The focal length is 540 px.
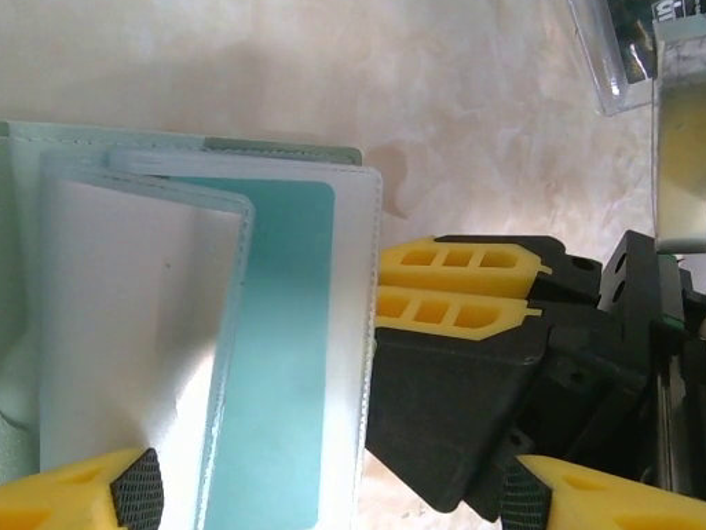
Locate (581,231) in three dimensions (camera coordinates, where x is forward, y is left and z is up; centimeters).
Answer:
(35.8, -14.8, 2.1)

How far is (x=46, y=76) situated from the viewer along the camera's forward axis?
105 mm

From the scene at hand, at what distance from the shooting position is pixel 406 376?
130mm

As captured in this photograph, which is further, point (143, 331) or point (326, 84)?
point (326, 84)

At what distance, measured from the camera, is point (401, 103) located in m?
0.192

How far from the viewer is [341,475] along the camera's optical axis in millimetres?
131

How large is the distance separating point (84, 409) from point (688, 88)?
4.92 inches

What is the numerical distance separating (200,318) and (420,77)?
135 mm

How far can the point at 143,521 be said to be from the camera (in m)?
0.085

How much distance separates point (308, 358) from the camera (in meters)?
0.122

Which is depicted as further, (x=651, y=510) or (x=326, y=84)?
(x=326, y=84)

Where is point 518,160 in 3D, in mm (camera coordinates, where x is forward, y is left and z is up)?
(270, -81, 51)

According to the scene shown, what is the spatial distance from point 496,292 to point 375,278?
4.0 centimetres

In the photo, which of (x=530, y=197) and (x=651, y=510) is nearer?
(x=651, y=510)

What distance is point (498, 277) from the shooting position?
0.483 feet

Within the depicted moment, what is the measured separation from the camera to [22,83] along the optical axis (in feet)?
0.333

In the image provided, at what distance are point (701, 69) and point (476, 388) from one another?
75 mm

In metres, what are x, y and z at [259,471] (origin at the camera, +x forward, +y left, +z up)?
(0.122, 0.021, -0.047)

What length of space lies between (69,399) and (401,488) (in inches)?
7.09

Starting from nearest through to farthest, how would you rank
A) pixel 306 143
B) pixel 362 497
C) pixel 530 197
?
pixel 306 143
pixel 362 497
pixel 530 197

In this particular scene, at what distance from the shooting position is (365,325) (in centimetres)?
12.7

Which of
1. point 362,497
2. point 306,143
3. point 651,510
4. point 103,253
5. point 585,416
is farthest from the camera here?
point 362,497
